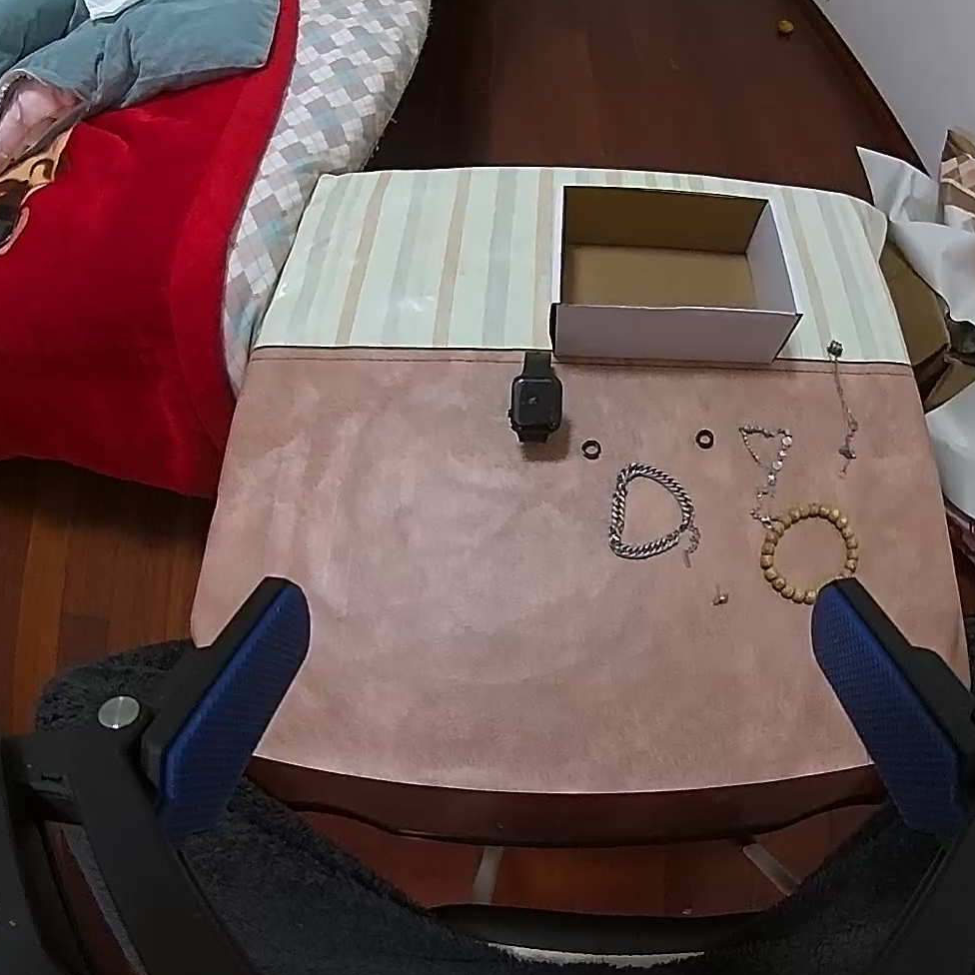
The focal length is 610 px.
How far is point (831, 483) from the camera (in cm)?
43.2
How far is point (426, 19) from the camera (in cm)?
78.3
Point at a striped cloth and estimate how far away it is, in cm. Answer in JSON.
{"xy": [400, 259], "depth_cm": 51.8}
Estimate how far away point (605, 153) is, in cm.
122.6
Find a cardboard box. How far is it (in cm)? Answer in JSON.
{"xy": [654, 273], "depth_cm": 51.3}
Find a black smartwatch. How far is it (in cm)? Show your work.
Location: (538, 395)
Opposite edges: (535, 352), (535, 442)
Span in the image = 442 - 352 = 90 px
Physical span ≈ 6.4 cm
Depth = focal length * physical span / span in the image = 610 * 6.4 / 90 = 43.4 cm
